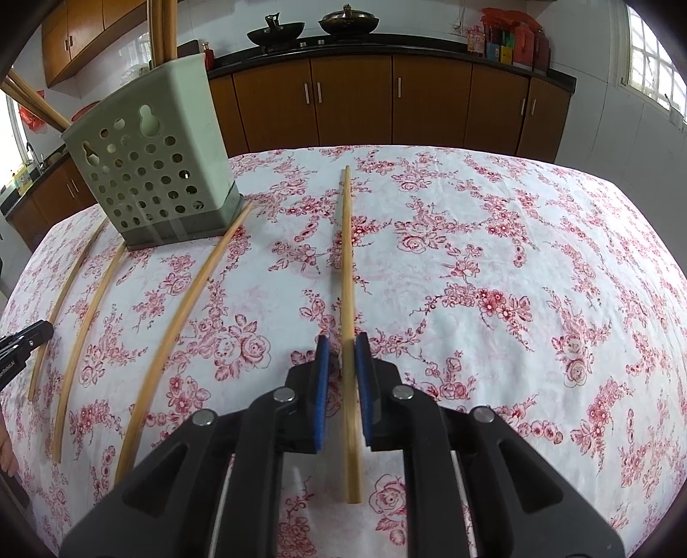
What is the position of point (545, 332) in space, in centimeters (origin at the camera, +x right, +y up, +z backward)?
(12.3, -3.1, -12.2)

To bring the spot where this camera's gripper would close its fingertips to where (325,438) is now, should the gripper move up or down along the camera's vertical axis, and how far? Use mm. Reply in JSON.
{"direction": "down", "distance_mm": 33}

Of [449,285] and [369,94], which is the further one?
[369,94]

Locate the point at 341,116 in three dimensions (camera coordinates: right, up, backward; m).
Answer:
(-0.006, 0.788, -1.103)

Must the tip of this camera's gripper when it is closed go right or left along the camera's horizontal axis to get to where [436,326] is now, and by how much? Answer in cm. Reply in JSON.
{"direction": "right", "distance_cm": 4.9}

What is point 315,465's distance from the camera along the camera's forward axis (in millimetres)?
92

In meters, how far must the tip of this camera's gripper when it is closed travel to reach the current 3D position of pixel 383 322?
0.026

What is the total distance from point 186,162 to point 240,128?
1.245m

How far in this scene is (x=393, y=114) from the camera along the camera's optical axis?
3.597 ft

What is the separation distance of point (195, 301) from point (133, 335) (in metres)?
0.056

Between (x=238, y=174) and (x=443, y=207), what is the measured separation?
0.215m

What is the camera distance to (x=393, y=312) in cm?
14.1

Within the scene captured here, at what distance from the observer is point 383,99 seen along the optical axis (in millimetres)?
1033

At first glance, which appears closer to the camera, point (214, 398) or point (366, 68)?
point (214, 398)

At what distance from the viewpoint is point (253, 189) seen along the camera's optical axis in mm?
237

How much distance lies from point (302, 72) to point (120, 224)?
1.158 metres

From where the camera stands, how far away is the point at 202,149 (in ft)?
0.478

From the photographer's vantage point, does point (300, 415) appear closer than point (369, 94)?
Yes

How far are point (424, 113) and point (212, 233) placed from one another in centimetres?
129.8

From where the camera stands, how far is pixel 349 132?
1.172 metres

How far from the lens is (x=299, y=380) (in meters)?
0.090

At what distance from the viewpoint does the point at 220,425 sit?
0.065 m

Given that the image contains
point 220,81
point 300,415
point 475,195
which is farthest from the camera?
point 220,81

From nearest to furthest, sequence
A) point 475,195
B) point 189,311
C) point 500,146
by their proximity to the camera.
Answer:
1. point 189,311
2. point 475,195
3. point 500,146

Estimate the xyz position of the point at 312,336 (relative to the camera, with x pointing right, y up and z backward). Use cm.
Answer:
(-1.5, -2.9, -13.5)

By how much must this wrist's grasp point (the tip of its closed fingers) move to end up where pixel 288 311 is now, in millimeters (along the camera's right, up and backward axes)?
(-31, 19, -16)

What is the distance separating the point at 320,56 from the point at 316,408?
130.2 centimetres
